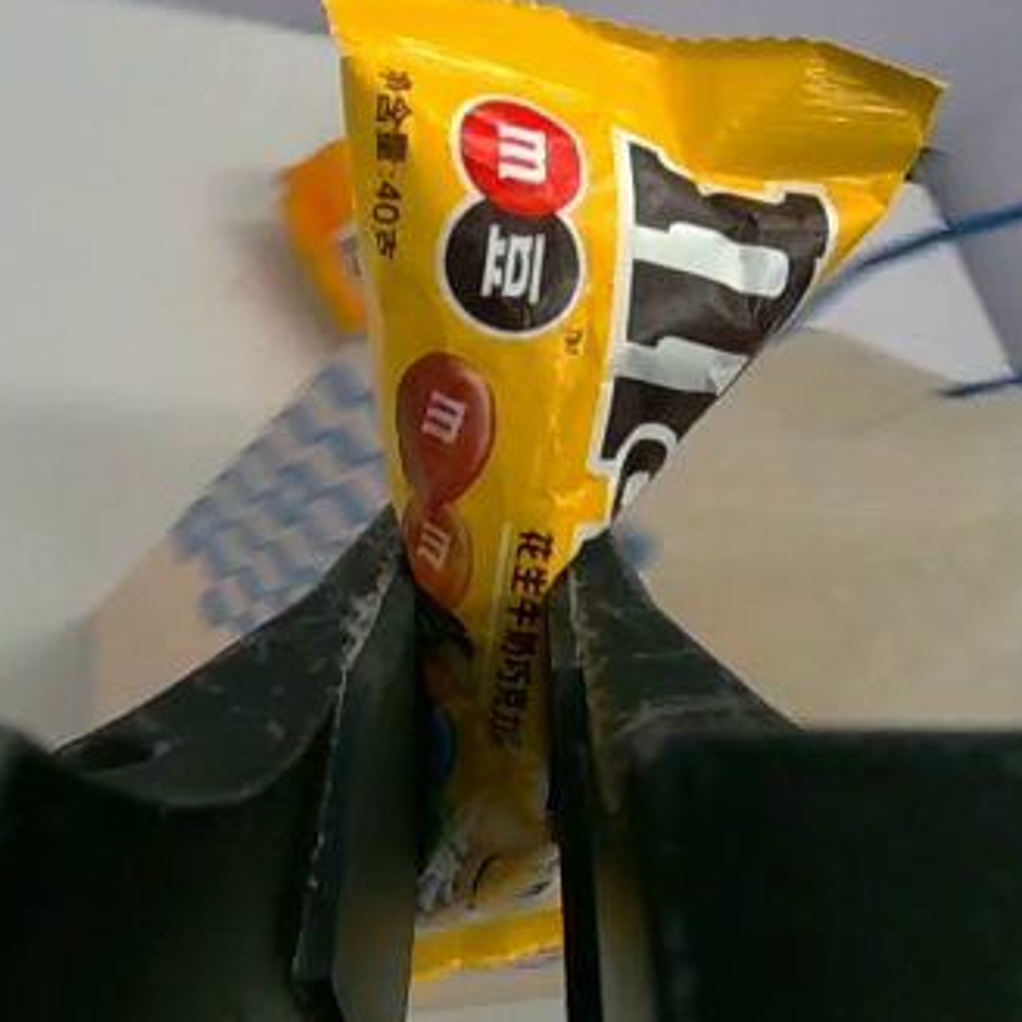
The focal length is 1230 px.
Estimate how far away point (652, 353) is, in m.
0.12
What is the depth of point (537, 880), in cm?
13.5
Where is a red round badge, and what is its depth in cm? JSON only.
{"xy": [518, 157], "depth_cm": 11.2}
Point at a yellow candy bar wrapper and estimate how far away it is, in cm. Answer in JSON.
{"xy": [602, 210], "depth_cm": 11.4}
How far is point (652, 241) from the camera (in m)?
0.12
